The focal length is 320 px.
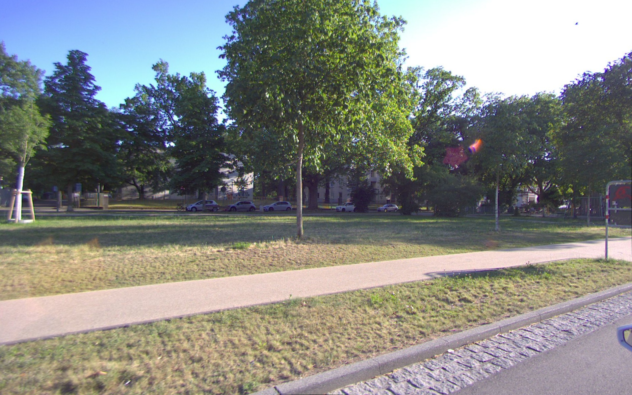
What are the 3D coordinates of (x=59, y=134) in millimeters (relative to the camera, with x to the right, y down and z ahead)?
(-17365, -4211, 21763)

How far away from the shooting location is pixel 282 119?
795 cm

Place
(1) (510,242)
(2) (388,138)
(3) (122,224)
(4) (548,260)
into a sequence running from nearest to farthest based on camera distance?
(4) (548,260) → (1) (510,242) → (3) (122,224) → (2) (388,138)

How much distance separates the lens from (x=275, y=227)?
13.0 meters

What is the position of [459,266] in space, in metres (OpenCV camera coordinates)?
(3.17, 1.44, 7.29)

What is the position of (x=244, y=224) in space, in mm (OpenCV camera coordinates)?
(-3361, 1080, 14734)

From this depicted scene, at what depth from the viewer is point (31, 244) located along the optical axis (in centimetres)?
765

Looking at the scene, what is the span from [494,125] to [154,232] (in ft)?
46.9

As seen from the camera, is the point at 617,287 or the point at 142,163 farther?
the point at 142,163

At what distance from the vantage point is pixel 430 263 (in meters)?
7.44

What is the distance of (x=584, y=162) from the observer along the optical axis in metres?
20.4

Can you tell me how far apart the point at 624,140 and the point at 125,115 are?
52.9 metres

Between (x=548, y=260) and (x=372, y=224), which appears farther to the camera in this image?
(x=372, y=224)

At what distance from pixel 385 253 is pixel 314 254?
6.49ft

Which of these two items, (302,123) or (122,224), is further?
(122,224)

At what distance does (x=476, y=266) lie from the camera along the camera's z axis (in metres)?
7.38

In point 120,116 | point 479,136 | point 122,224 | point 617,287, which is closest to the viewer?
point 617,287

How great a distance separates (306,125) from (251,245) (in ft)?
14.7

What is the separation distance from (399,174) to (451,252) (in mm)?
23840

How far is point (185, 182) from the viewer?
29377 mm

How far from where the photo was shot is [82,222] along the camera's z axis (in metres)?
14.0

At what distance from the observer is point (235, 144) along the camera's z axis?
26342 mm

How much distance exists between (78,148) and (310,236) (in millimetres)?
21314
